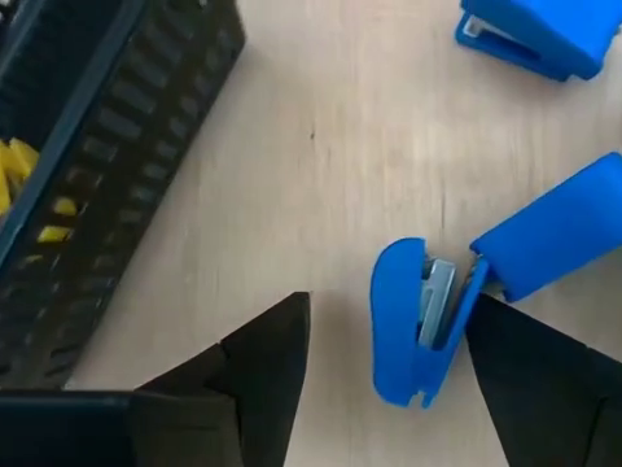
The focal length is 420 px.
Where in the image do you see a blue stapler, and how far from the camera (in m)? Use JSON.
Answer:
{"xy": [412, 326], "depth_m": 0.098}

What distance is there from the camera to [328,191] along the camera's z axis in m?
0.125

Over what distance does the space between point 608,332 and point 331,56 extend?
0.110 meters

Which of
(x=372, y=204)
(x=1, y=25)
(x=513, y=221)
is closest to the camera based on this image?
(x=513, y=221)

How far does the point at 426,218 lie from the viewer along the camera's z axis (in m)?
0.116

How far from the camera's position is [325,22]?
13.3 centimetres

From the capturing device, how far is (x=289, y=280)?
12.4 cm

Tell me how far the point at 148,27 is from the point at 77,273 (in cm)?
6.1

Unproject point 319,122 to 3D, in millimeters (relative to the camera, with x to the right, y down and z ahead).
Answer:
(3, -34, 129)

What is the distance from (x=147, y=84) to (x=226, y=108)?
42mm

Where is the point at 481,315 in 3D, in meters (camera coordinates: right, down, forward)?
(0.039, 0.019, 0.093)

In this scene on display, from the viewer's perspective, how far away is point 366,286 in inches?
4.64

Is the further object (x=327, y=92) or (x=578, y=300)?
(x=327, y=92)

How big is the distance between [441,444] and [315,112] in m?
0.101

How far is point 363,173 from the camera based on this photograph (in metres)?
0.123

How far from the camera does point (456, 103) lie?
118mm

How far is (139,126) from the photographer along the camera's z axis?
103mm

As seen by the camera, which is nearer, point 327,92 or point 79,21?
point 327,92
